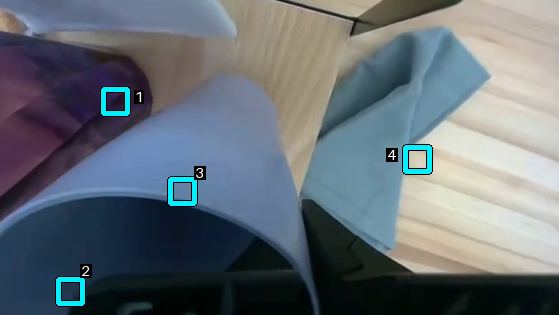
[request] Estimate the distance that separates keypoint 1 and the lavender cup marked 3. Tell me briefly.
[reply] The straight-line distance between keypoint 1 and the lavender cup marked 3 is 122 millimeters.
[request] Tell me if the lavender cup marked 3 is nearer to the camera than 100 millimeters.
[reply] yes
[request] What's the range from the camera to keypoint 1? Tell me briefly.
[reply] From the lens, keypoint 1 is about 158 millimeters away.
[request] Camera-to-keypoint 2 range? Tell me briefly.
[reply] Relative to the camera, keypoint 2 sits at a depth of 93 millimeters.
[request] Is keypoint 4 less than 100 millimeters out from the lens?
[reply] no
